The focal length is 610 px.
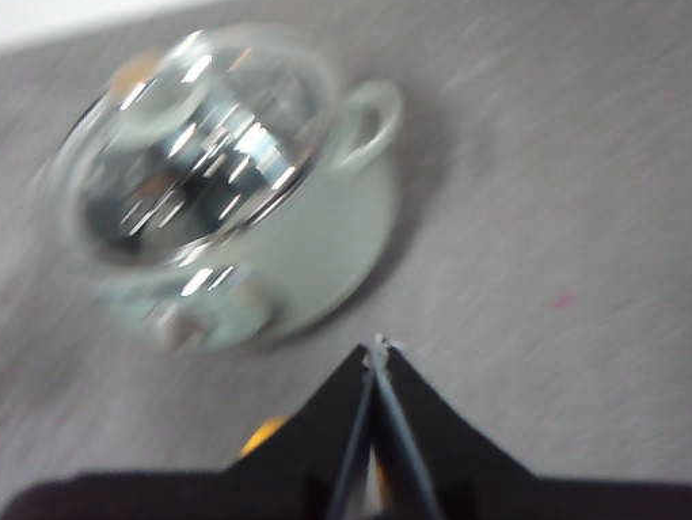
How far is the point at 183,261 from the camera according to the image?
38.1cm

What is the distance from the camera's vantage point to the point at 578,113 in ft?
1.62

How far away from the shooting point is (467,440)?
0.295 feet

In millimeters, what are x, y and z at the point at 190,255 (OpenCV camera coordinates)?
(-94, -3, 379)

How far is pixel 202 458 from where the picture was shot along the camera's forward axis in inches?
18.01

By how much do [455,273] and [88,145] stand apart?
296mm

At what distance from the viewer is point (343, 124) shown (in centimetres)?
39.2

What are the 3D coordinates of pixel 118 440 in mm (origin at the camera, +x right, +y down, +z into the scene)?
(-177, 141, 496)

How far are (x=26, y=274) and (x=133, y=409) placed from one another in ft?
0.81

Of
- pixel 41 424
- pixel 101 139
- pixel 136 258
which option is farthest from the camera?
pixel 41 424

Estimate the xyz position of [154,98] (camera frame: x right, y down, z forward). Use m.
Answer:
(-0.147, -0.124, 0.476)

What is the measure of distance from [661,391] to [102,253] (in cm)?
36.9

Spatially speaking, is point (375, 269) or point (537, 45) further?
point (537, 45)

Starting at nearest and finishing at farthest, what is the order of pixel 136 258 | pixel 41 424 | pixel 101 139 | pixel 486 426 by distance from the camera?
pixel 486 426 < pixel 136 258 < pixel 101 139 < pixel 41 424

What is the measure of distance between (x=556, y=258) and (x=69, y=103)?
69.3 cm

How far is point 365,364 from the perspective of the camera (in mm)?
117

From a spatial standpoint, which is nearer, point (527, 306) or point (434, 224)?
point (527, 306)

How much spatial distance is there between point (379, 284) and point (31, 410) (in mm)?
324

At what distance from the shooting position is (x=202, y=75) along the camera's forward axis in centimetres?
47.8

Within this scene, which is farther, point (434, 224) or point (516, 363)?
point (434, 224)

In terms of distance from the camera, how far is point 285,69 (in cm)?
44.2

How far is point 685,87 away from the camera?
46.4 centimetres

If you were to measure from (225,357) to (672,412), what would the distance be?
1.057ft
